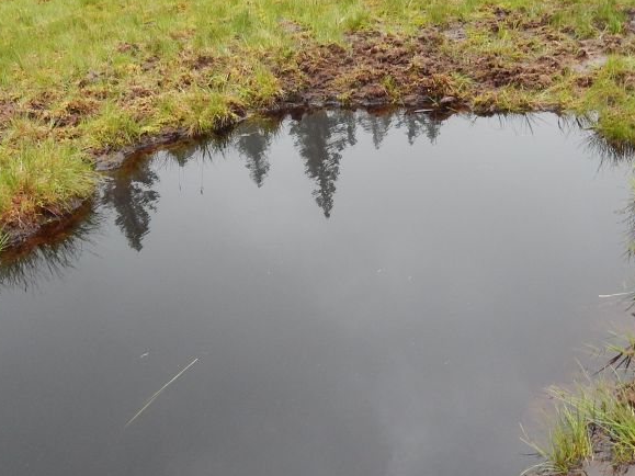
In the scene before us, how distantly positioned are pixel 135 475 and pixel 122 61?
20.1 feet

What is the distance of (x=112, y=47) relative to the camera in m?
7.90

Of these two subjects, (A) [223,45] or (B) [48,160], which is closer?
(B) [48,160]

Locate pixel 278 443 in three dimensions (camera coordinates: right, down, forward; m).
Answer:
(-0.18, 0.92, 2.73)

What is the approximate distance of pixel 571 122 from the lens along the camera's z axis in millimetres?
5818

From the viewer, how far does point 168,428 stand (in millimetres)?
2831

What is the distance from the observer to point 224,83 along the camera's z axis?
6779 millimetres

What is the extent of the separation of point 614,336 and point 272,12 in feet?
23.4

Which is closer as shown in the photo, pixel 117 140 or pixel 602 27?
pixel 117 140

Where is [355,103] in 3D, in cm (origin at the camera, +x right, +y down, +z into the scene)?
(40, -147, 656)

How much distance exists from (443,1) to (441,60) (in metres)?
2.28

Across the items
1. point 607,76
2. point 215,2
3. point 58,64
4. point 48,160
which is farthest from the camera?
point 215,2

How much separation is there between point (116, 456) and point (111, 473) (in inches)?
3.4

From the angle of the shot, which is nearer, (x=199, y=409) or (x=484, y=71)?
(x=199, y=409)

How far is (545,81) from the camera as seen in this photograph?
252 inches

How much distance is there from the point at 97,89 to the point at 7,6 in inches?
216

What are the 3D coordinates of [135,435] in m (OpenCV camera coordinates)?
(-0.86, 0.92, 2.80)

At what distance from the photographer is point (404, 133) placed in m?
5.86

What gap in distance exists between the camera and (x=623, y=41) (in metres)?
7.06

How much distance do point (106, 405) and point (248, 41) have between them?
5.96m

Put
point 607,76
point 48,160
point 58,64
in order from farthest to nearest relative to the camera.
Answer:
point 58,64 → point 607,76 → point 48,160

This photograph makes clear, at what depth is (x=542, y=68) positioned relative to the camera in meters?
6.69

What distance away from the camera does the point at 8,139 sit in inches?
228
